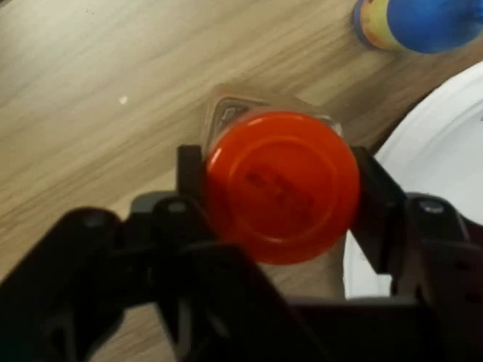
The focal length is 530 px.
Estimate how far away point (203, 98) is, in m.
0.269
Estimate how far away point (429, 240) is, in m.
0.106
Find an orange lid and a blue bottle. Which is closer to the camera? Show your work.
Orange lid: at (281, 168), depth ≈ 14.6 cm
Blue bottle: at (424, 13), depth ≈ 18.4 cm
Comparison: 14.6 < 18.4
Closer to the camera: orange lid
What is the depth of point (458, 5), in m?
0.168
